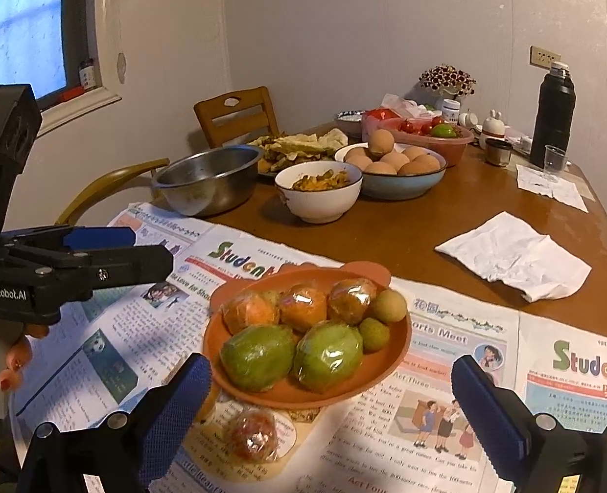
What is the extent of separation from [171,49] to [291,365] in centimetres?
133.3

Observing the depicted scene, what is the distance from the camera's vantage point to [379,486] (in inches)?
5.18

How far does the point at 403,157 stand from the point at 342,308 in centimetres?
32.2

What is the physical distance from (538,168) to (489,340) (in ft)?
2.090

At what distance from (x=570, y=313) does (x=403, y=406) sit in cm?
21.5

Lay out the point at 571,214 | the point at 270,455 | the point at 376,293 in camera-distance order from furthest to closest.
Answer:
the point at 571,214
the point at 376,293
the point at 270,455

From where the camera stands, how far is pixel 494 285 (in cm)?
26.5

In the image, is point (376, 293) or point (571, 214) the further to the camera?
point (571, 214)

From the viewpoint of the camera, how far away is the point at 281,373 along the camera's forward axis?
0.616 feet

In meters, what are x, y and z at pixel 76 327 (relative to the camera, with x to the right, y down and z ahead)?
(-0.272, 0.086, 0.271)

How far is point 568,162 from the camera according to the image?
25.86 inches

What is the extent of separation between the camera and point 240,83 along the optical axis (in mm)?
1322

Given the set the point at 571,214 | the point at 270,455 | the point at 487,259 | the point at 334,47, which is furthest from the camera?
the point at 334,47

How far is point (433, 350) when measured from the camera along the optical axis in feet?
0.701

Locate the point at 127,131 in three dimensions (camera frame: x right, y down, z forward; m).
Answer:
(-0.692, -0.461, 0.965)

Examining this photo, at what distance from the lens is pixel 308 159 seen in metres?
0.547

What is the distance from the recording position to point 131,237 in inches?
8.44

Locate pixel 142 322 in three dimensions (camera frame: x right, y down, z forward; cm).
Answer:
(-16.8, 7.3, 27.1)

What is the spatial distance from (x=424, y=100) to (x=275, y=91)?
0.669 meters

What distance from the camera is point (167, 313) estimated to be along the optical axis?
278 millimetres

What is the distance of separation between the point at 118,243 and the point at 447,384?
273mm

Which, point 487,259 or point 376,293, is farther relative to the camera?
point 487,259

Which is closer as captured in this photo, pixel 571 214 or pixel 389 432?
pixel 389 432
